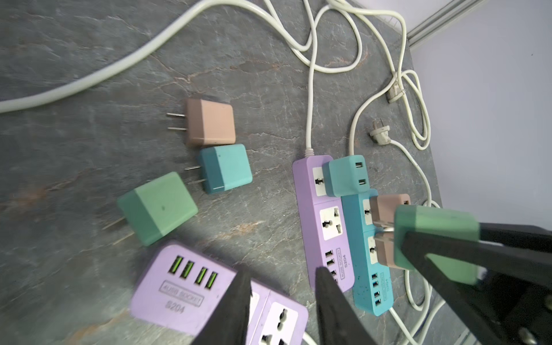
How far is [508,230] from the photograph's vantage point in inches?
5.16

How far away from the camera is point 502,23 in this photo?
1.472 feet

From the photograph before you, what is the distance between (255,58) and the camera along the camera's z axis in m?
0.262

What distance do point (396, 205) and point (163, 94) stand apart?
0.986ft

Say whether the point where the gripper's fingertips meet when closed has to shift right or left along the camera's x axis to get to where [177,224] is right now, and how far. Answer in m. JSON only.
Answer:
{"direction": "left", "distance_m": 0.084}

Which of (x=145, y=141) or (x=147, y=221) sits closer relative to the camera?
(x=147, y=221)

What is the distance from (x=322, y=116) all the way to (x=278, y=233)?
0.182 m

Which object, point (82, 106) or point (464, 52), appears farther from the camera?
point (464, 52)

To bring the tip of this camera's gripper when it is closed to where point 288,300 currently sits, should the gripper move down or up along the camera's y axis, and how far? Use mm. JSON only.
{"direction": "down", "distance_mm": 72}

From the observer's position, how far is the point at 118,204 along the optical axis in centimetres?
14.3

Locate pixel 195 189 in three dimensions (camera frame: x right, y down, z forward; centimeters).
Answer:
(-8.4, 1.9, 19.6)

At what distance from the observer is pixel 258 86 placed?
25.7cm

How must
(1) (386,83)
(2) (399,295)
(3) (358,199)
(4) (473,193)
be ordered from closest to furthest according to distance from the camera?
(3) (358,199) < (2) (399,295) < (1) (386,83) < (4) (473,193)

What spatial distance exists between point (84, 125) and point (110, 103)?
0.086ft

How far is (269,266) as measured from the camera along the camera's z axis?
22.3 centimetres

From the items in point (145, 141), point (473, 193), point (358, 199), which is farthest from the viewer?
point (473, 193)

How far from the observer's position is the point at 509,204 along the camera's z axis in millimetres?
440

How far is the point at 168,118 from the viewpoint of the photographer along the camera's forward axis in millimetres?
194

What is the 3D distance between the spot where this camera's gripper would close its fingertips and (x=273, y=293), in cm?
11.3

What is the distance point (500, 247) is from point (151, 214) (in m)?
0.229

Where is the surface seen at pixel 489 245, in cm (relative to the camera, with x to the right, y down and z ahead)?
(12.0, 4.1, 11.1)

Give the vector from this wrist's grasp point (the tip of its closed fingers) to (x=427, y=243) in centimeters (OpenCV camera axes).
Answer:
(9.6, -0.6, 3.2)

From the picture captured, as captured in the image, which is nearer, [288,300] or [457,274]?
[457,274]

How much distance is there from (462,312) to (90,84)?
309 mm

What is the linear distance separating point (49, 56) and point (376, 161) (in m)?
0.431

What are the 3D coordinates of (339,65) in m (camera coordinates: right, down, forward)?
(0.110, -0.180, 0.359)

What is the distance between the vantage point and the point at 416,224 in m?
0.133
